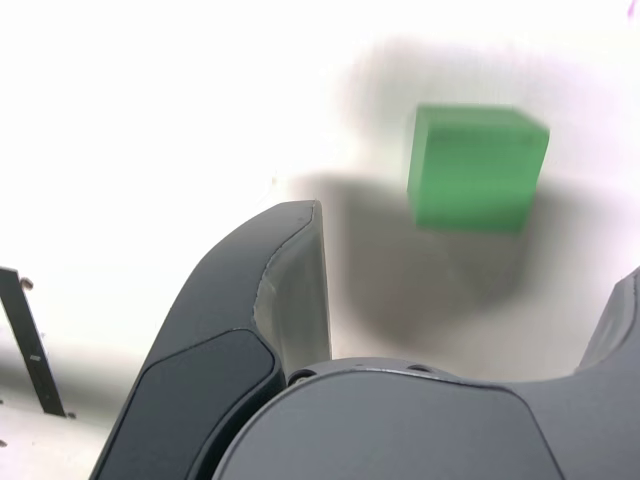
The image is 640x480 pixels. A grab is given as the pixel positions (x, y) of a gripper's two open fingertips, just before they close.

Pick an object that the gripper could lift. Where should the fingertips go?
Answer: [[459, 238], [470, 53]]

